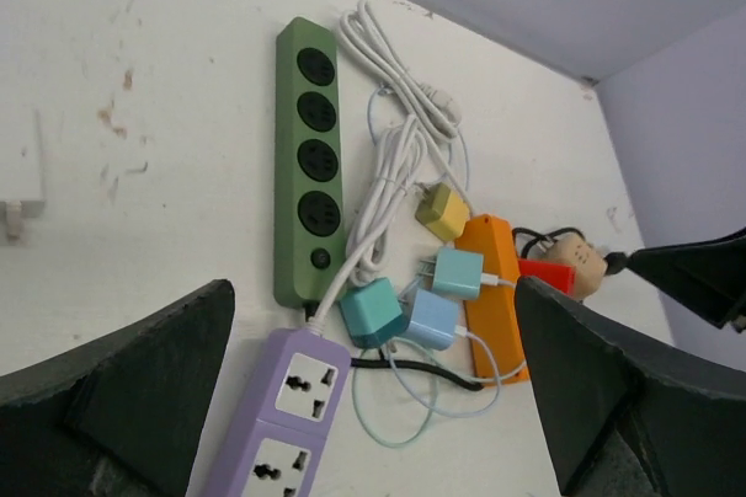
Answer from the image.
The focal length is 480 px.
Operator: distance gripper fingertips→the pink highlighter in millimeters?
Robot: not visible
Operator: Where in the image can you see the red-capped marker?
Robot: not in the image
